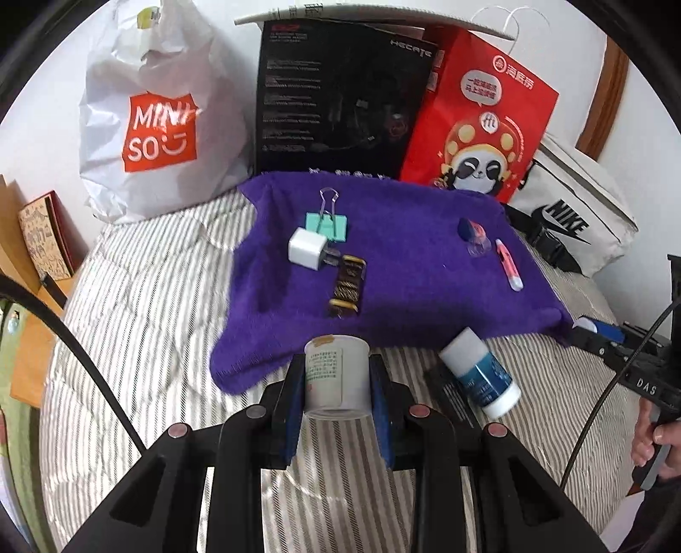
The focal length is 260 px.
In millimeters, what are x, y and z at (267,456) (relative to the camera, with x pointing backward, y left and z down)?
(-65, 20, 47)

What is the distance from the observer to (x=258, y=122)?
257mm

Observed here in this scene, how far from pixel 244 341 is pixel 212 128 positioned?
216mm

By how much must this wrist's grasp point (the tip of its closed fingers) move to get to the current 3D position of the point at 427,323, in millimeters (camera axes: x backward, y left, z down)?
(-55, -68, -14)

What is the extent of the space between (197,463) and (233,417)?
0.82 inches

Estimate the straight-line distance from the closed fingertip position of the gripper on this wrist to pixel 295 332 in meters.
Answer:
0.046

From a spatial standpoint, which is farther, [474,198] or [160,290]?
[474,198]

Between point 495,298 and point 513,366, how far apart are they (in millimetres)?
81

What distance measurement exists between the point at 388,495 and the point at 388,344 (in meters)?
0.117

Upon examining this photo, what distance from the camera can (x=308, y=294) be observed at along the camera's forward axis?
223 millimetres

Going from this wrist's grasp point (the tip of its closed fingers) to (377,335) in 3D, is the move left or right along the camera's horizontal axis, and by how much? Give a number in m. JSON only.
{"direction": "right", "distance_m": 0.030}

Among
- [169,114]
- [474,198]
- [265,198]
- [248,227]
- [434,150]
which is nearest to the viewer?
[169,114]

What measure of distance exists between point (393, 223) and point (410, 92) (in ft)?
0.590

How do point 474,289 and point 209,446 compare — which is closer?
point 209,446

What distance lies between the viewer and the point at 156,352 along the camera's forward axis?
174 millimetres

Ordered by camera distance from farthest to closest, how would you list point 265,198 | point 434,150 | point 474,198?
point 474,198
point 434,150
point 265,198

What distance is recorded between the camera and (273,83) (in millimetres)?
219

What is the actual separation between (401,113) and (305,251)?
232 mm

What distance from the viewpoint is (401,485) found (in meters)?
0.143

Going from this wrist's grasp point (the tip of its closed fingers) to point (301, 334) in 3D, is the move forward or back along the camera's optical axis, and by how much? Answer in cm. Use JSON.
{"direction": "forward", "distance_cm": 3.7}

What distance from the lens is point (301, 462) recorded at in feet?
0.482

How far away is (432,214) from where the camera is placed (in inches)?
12.91

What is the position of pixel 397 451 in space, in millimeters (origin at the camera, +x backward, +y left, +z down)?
(-65, -18, 46)

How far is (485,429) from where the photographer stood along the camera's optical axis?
2.56 inches

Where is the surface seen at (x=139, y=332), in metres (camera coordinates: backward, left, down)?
(-0.181, 0.173, 0.032)

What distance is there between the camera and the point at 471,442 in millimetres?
64
